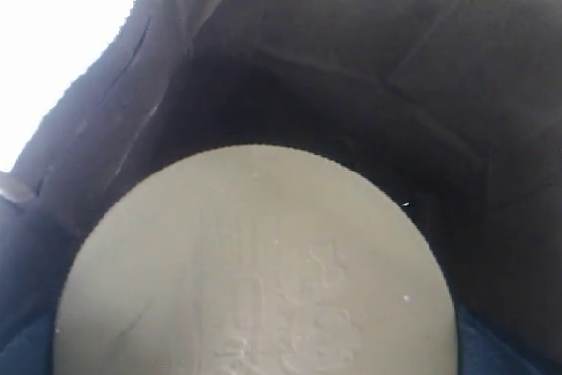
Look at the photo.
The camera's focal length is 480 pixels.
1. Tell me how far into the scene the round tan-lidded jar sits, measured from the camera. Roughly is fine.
11 cm
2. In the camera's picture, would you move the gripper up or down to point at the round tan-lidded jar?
up
